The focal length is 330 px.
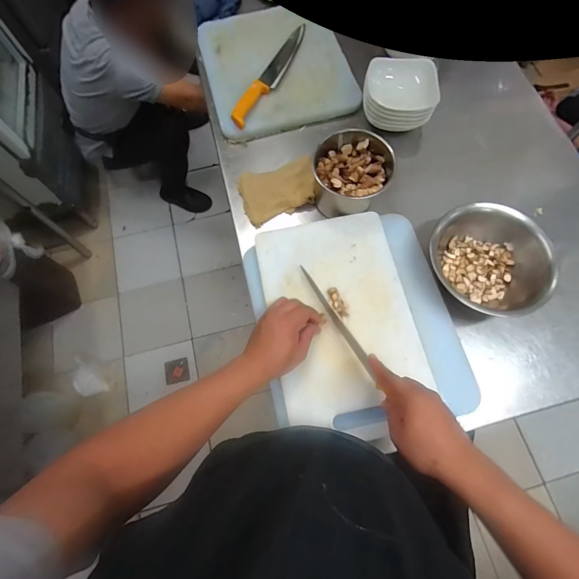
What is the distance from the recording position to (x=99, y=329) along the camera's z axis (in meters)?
1.492

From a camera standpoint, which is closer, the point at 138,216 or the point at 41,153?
the point at 41,153

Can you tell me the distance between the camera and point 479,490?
1.146ft

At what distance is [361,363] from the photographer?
564 millimetres

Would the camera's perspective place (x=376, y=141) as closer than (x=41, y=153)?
Yes

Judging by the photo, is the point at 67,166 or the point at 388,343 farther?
the point at 67,166

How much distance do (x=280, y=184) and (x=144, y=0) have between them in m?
0.864

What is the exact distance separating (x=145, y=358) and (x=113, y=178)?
0.928m

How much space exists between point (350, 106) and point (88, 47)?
886 mm

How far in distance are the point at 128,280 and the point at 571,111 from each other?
231.2 cm

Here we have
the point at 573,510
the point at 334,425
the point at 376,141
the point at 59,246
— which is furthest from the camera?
the point at 59,246

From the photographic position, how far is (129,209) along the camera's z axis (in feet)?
5.759

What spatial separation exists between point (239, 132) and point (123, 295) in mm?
1130

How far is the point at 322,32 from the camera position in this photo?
0.850 m

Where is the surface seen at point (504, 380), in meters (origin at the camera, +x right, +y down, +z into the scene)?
(0.382, 0.161, 0.592)

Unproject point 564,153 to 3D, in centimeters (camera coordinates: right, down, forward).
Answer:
(61.3, -30.4, 74.6)

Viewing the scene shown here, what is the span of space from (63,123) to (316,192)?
4.436 ft

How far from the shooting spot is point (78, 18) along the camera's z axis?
1074 millimetres

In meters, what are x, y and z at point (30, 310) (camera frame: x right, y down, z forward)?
(-1.065, 0.085, 1.376)

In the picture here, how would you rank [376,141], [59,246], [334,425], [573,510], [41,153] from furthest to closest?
[59,246] → [41,153] → [573,510] → [376,141] → [334,425]

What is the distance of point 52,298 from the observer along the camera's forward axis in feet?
4.724

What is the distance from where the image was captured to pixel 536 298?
574 millimetres

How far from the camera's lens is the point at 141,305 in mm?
1597
